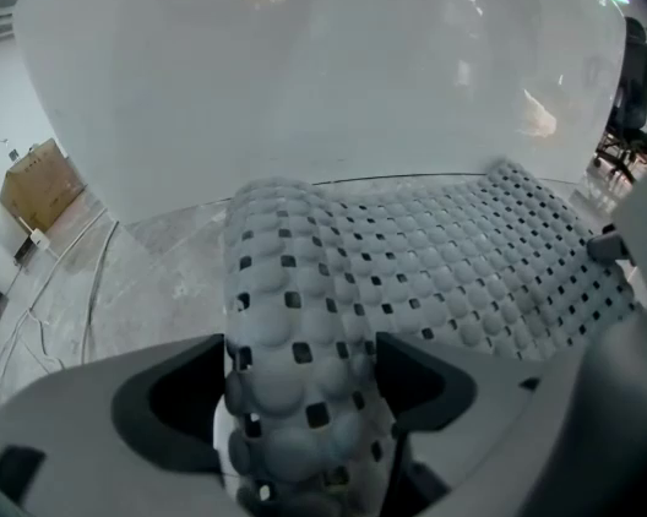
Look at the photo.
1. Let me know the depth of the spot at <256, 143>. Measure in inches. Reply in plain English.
9.2 inches.
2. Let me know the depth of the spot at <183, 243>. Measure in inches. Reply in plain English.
9.3 inches.
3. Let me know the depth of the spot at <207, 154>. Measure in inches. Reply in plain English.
9.1 inches.
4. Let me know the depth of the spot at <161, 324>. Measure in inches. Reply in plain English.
6.6 inches.
